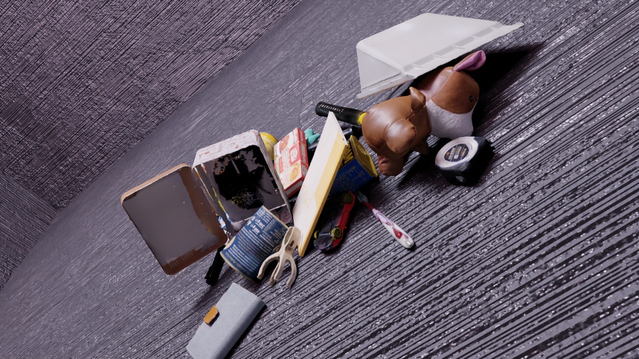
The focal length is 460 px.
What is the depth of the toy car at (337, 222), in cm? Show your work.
Endpoints: (346, 191), (323, 252)
Real size: about 10.2 cm
Apparent size = sqrt((346 - 323)^2 + (252 - 191)^2) = 65 px
Depth = focal length * real size / apparent size = 460 * 10.2 / 65 = 72.2 cm
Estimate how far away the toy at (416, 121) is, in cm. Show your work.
Endpoints: (362, 126), (485, 60)
Real size: about 20.7 cm
Apparent size = sqrt((485 - 362)^2 + (126 - 60)^2) = 140 px
Depth = focal length * real size / apparent size = 460 * 20.7 / 140 = 68.0 cm
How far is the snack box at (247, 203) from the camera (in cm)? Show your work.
Endpoints: (216, 191), (278, 190)
Real size: about 13.5 cm
Apparent size = sqrt((278 - 216)^2 + (191 - 190)^2) = 62 px
Depth = focal length * real size / apparent size = 460 * 13.5 / 62 = 100.2 cm
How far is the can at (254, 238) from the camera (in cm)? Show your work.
Endpoints: (279, 219), (234, 269)
Real size: about 11.6 cm
Apparent size = sqrt((279 - 234)^2 + (269 - 219)^2) = 67 px
Depth = focal length * real size / apparent size = 460 * 11.6 / 67 = 79.6 cm
